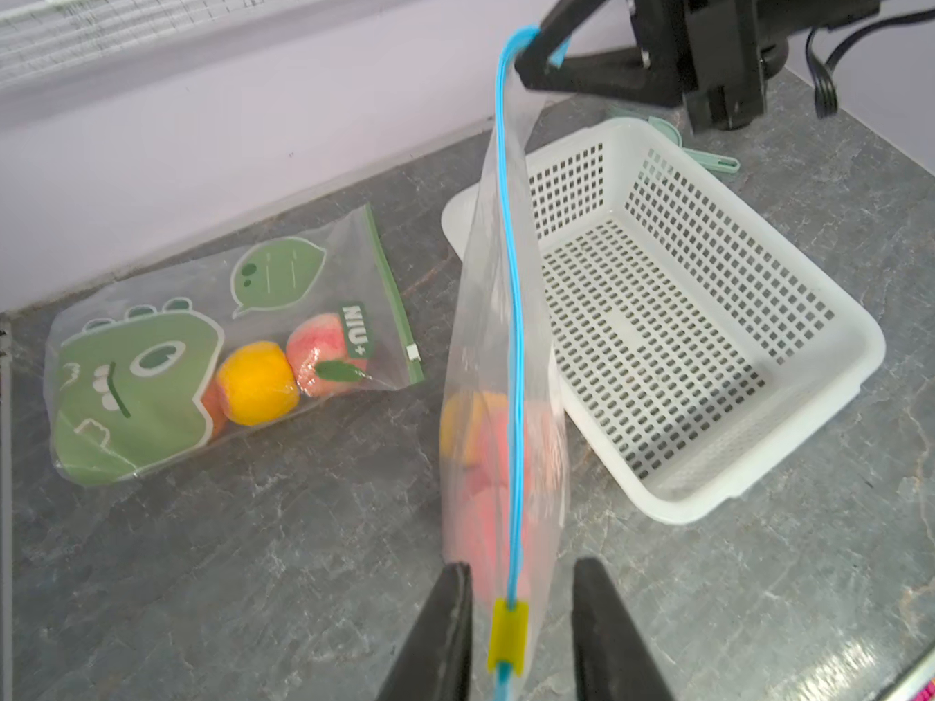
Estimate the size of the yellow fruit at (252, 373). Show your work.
True size: about 7.0 cm
Edge pixels: (243, 346), (269, 421)
Apparent size = sqrt((269 - 243)^2 + (421 - 346)^2) = 79 px
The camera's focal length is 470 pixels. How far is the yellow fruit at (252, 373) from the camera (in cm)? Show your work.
Depth = focal length * true size / apparent size = 470 * 7.0 / 79 = 41.6 cm
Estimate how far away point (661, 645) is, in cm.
37.5
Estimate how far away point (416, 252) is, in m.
0.57
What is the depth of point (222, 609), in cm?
39.3
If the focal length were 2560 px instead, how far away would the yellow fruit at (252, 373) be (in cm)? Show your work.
Depth = focal length * true size / apparent size = 2560 * 7.0 / 79 = 226.8 cm
